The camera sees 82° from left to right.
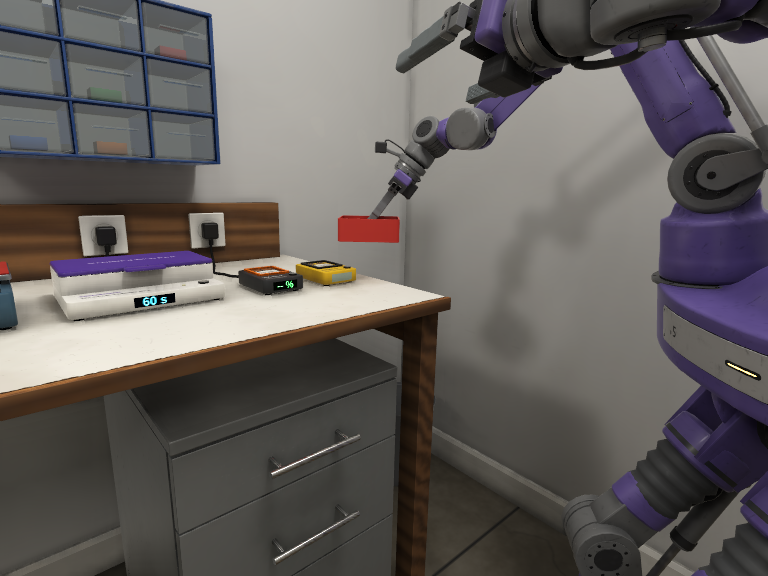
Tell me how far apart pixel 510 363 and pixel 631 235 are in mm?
506

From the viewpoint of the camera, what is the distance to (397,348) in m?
1.704

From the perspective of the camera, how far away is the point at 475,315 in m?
1.428

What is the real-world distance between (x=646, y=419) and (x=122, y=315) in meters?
1.142

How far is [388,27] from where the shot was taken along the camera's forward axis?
140.5 cm

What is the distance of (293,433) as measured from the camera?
0.730m

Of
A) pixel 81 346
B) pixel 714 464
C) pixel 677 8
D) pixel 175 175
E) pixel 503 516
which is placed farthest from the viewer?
pixel 503 516

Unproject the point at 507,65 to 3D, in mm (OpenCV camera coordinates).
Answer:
(99, -178, 355)

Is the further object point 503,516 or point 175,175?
point 503,516

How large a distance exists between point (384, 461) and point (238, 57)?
1.025 m

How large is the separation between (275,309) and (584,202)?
0.824 meters

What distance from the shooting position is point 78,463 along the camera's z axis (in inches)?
41.41

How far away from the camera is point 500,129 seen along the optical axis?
1.271 meters

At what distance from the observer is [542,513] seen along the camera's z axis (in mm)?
1319

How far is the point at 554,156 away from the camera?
3.815 feet

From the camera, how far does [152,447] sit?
679 millimetres

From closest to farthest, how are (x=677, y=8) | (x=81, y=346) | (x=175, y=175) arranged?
(x=677, y=8) → (x=81, y=346) → (x=175, y=175)

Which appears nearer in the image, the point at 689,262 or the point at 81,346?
the point at 81,346

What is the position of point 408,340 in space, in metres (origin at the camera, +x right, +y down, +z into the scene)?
(0.048, 0.102, 0.865)

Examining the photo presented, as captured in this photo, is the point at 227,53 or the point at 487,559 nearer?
the point at 227,53

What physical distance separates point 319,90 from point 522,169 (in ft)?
2.042

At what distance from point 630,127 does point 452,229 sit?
579mm

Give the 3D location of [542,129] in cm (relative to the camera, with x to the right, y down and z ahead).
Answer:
(41.9, -41.9, 117.8)
